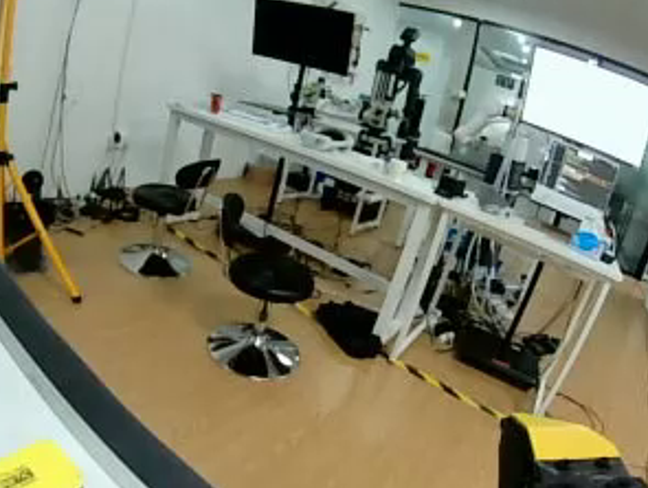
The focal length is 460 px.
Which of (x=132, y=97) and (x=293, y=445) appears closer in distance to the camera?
(x=293, y=445)

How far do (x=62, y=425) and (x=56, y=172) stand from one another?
2.586 metres

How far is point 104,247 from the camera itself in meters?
2.247

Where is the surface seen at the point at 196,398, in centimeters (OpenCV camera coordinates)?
(-41.9, 53.5, 147.9)

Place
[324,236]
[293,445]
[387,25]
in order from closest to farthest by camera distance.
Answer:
[293,445] → [324,236] → [387,25]

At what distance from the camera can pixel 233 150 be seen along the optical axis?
385.5cm

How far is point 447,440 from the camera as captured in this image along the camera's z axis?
1.593m

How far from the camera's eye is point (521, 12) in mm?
4848

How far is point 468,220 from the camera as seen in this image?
1688 mm

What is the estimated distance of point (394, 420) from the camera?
1640mm

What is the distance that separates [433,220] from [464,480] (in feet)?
3.436

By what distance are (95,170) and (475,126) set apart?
2.463 metres

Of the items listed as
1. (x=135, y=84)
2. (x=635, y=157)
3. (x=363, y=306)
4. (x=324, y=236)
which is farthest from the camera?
(x=324, y=236)

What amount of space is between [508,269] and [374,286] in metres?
1.333

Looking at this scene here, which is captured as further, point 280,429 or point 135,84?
point 135,84

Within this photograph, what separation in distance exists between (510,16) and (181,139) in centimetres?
434.9

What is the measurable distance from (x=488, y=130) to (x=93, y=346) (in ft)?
8.926

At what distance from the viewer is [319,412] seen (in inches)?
62.56

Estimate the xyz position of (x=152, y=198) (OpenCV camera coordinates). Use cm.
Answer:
(-75.9, -20.0, 195.7)

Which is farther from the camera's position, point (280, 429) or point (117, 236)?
point (117, 236)

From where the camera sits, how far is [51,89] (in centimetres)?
219.9

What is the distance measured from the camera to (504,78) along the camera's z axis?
5.174m

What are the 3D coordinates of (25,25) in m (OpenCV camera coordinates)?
(-1.561, -1.186, 1.902)
